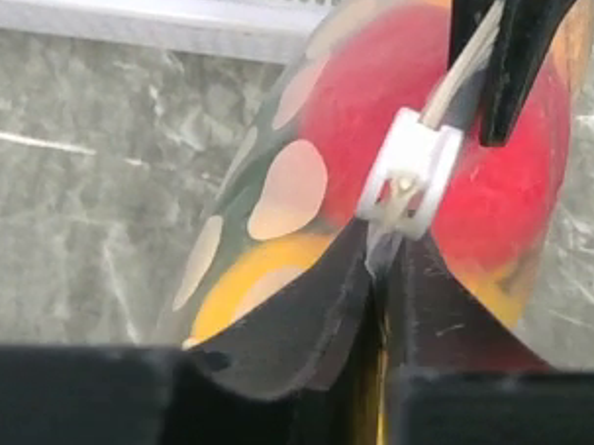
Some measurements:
Now find how far the spot at pixel column 99, row 444 is from the zip-top bag seen at column 277, row 200. I need it in millimetres. A rough figure will do.
Answer: 177mm
Less than 100mm from the camera: is that where the zip-top bag seen at column 277, row 200 is? True or false?
Answer: False
Which one's further back, the spot at pixel column 99, row 444 or the spot at pixel column 132, row 259?
Answer: The spot at pixel column 132, row 259
camera distance: the spot at pixel column 20, row 146 less than the spot at pixel column 495, row 18? True or false?
Answer: False
Camera distance of the spot at pixel column 65, row 234, in millimetres? A rough figure will do.
Answer: 405mm
Between the spot at pixel column 524, row 163 and the spot at pixel column 53, row 287, which is at greater depth?
Answer: The spot at pixel column 53, row 287
